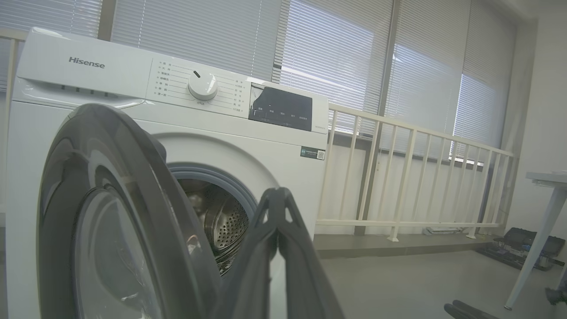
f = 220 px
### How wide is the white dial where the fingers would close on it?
5.2cm or so.

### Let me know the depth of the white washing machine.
Somewhere near 44.4cm.

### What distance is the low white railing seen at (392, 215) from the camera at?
Approximately 149.9cm.

